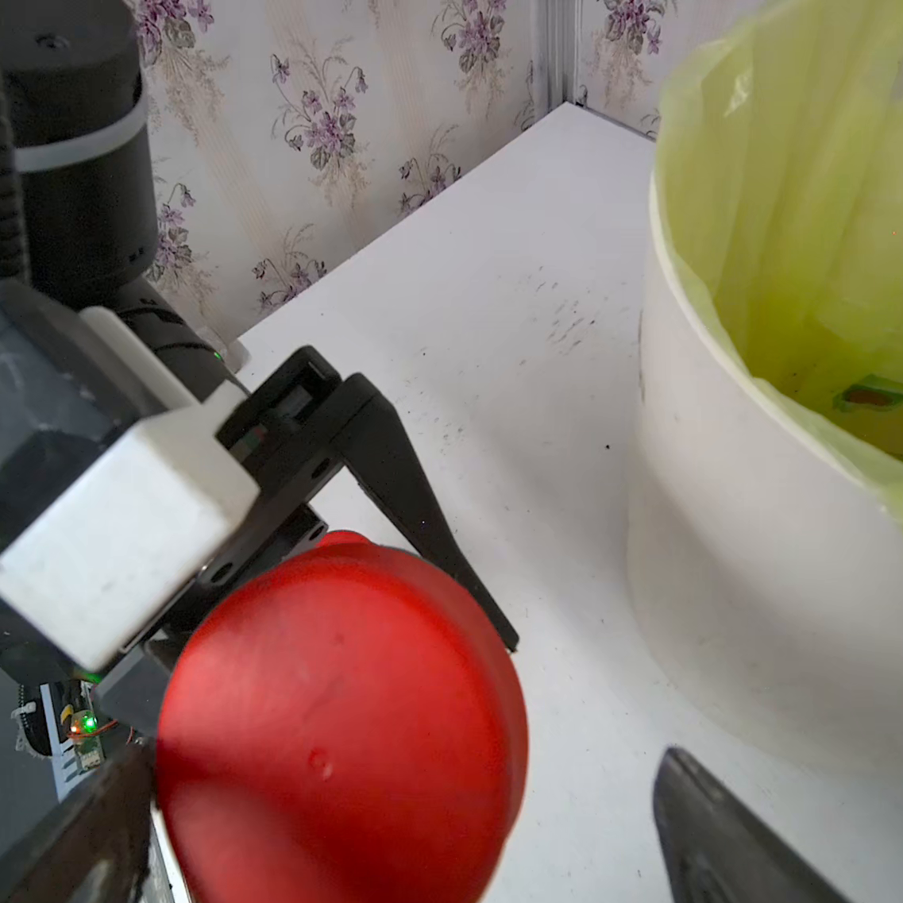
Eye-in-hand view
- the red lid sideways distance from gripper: left 1 centimeter
